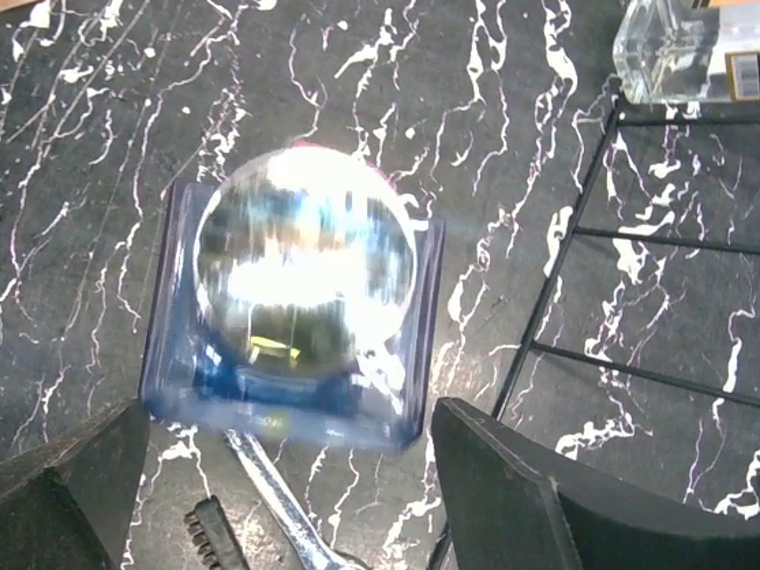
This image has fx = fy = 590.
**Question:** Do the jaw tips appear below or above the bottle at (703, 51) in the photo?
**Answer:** below

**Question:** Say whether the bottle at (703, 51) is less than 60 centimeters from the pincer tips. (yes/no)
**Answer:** yes

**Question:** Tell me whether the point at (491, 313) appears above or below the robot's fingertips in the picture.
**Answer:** above

